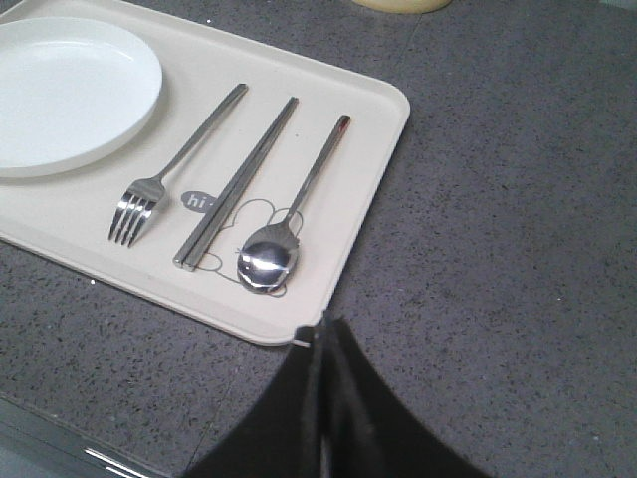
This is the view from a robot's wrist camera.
**The surface at <595, 106> is how far from the camera? Roughly is fine. Don't use digits.**
Forty-six centimetres.

**How far is the surface at <508, 41> from where the picture was taken? Roughly is fine. Don't use digits.**
Fifty-two centimetres.

**Can you tell if the surface at <371, 212> is closer to the camera than the surface at <586, 106>? True or false?**
True.

**Does the surface at <506, 225> sit beyond the 10 centimetres mark from the camera? True or false?**
True.

**Give the depth of the surface at <622, 288> relative to the camera. Roughly is fine. Don't use digits.**
Thirty-four centimetres.

**Tell me the distance from the viewpoint to the surface at <581, 204>. Roughly is fine. Don't use digits.**
Thirty-eight centimetres.

**how far between the surface at <371, 212> and the surface at <595, 106>
Roughly is fine. Don't use digits.**
Twenty-six centimetres.

